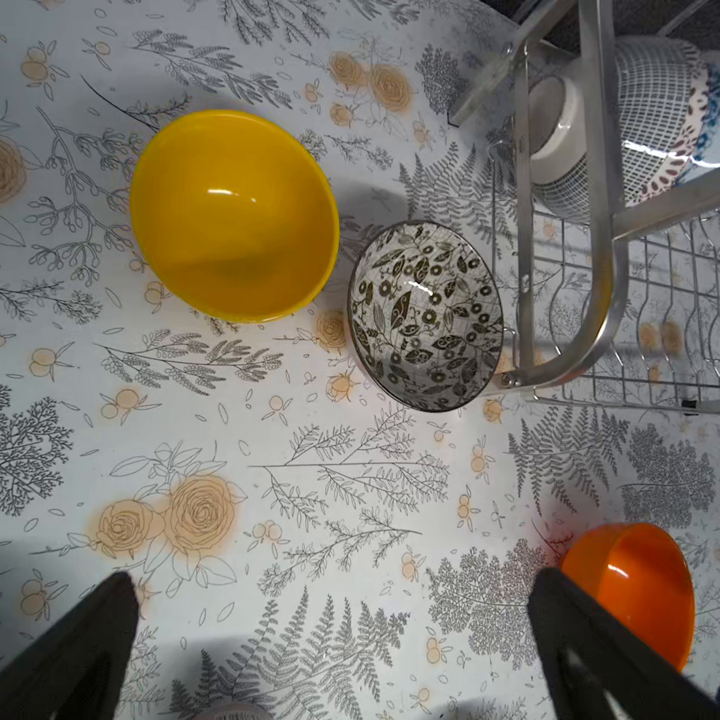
Which way, up or down in the wrist camera picture, should the jaws move so they point straight at the yellow bowl @ <233, 204>?
Shift up.
Find the left/right offset of the dark floral bowl @ <425, 319> relative to the tips of the gripper. In inches, please. Roughly is fine.
From here, 3in right.
how far from the orange bowl @ <625, 564> are the gripper tips right now
In inches, please. Roughly is fine.
It measures 15in.
Relative to my gripper, is the yellow bowl @ <233, 204> on the left or the right?
Left.
What forward distance along the approach axis separates the fingertips from the yellow bowl @ <233, 204>? In inches, please. Roughly is fine.
About 8in along the axis.
find the forward offset of the dark floral bowl @ <425, 319> from the fingertips along the tool axis
In inches, please. Roughly is fine.
About 9in.
